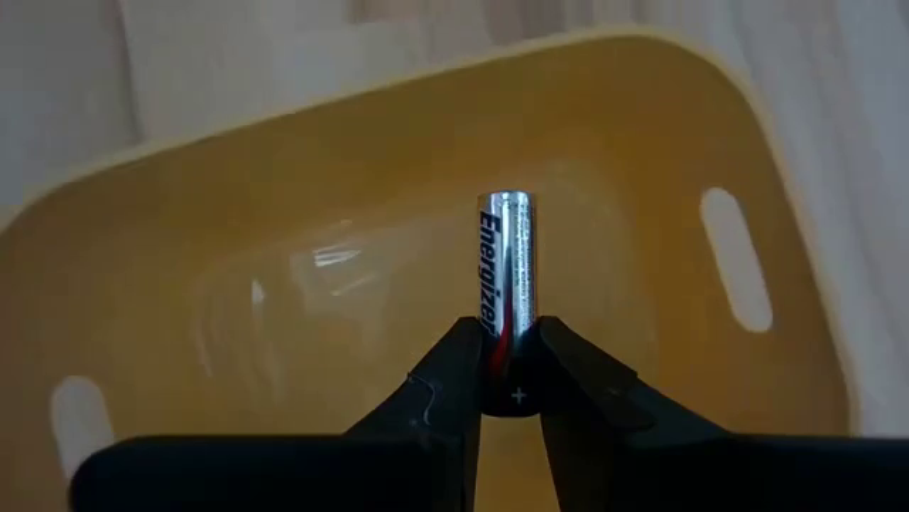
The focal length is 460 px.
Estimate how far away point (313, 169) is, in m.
0.116
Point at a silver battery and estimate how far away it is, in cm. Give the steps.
Location: (506, 206)
Edge pixels: (507, 191), (507, 361)
Size in pixels = 361 - 191 = 170 px
True size ≈ 3.6 cm
Distance from the camera = focal length × true size / size in pixels = 460 × 3.6 / 170 = 9.7 cm
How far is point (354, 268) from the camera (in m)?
0.141
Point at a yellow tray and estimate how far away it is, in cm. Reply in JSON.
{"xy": [237, 276], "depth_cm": 13.9}
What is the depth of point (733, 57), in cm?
15.2
